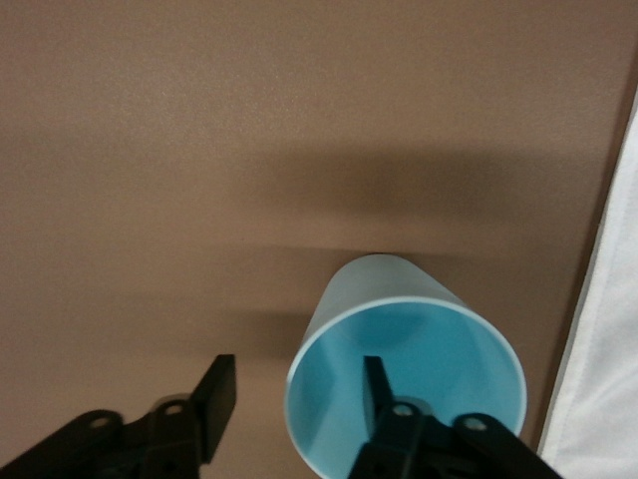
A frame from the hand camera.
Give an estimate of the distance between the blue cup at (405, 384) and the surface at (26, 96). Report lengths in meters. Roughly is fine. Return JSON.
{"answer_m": 0.22}
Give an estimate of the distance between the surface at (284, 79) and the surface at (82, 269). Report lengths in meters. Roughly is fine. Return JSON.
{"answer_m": 0.14}
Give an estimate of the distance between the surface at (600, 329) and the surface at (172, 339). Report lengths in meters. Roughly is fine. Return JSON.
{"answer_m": 0.23}
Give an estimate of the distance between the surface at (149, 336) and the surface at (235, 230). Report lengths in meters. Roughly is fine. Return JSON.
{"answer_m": 0.08}
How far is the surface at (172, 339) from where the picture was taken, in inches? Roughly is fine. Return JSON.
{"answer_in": 8}
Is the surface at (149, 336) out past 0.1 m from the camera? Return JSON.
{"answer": true}
